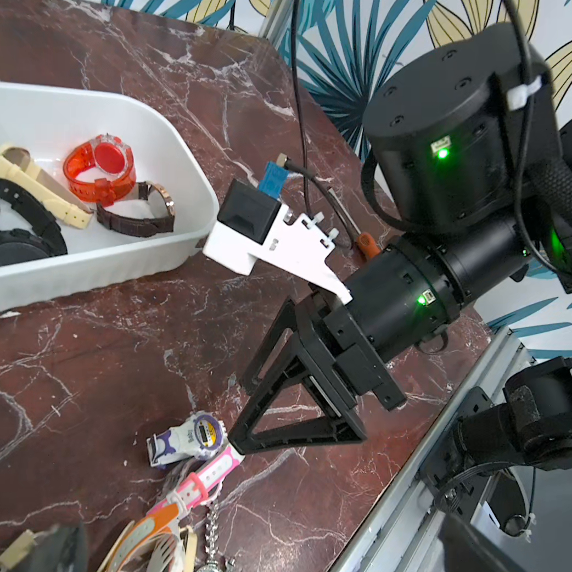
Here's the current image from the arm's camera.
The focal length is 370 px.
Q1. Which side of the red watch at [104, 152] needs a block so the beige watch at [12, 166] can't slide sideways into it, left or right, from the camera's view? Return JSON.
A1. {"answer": "left"}

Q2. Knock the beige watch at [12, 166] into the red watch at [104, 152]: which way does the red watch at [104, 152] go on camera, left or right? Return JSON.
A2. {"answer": "right"}

